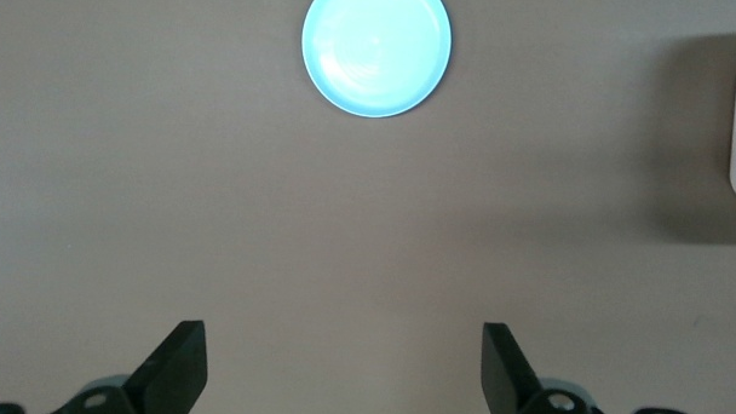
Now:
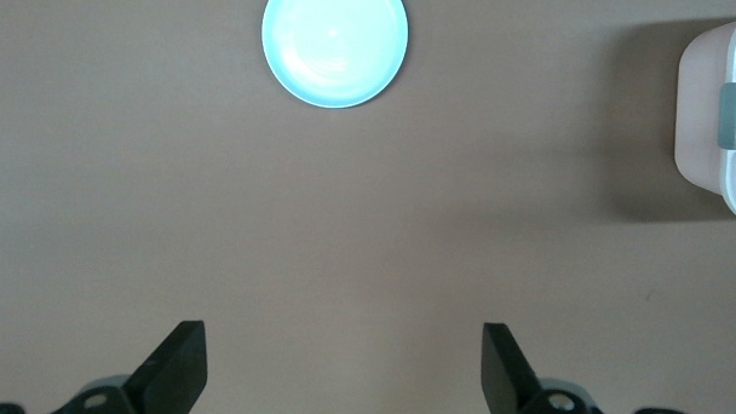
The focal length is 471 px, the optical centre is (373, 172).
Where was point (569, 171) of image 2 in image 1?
[614, 188]
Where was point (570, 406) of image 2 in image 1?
on the gripper
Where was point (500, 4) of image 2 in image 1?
[547, 14]
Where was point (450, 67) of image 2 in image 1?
[493, 77]
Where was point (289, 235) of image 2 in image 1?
[323, 244]
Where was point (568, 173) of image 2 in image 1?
[613, 190]
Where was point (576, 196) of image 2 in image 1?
[621, 214]
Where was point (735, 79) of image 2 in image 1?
out of view
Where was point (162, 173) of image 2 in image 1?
[199, 178]
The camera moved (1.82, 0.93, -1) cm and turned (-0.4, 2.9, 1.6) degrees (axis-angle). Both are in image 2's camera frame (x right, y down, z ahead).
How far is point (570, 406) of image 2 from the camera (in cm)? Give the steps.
In image 1: it moves with the camera, so can't triangulate
Depth ≈ 10.3 cm
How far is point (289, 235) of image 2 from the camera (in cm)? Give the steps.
In image 1: (323, 244)
Lens distortion: small
With the camera's turn undone = (323, 244) rotated by (0.4, -2.9, -1.6) degrees = (301, 243)
Shift in x = 301 - 289 = 12 px
Pixels from centre = 301 - 373 = -72 px
Depth = (focal length · move right - pixels from centre · move ahead) / shift = (471 · 1.82 - (-72) · (-1)) / 12 = (857.22 - 72) / 12 = 785.22 / 12 = 65.4 cm
